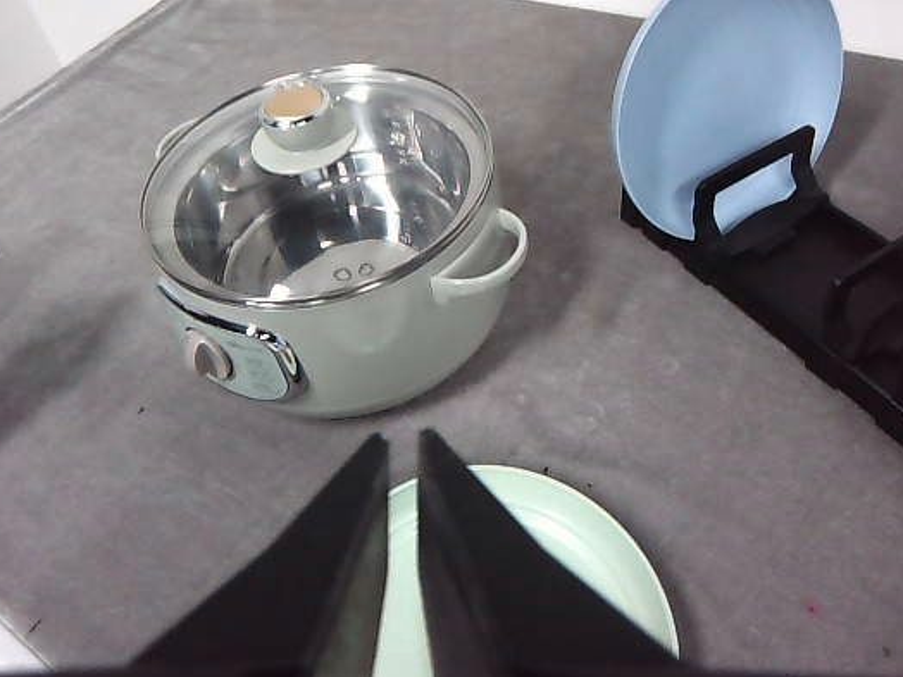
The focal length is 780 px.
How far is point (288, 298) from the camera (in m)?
0.45
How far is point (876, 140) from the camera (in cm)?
64.9
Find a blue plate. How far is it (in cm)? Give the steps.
Pixel: (733, 66)
Endpoints: (618, 156), (834, 14)
Size in the image = √((834 − 618)² + (156 − 14)²) = 258 px
True size ≈ 19.1 cm
Depth = focal length × true size / size in the image = 780 × 19.1 / 258 = 57.7 cm
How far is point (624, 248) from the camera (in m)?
0.62
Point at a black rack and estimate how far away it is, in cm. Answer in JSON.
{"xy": [846, 295], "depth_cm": 48.3}
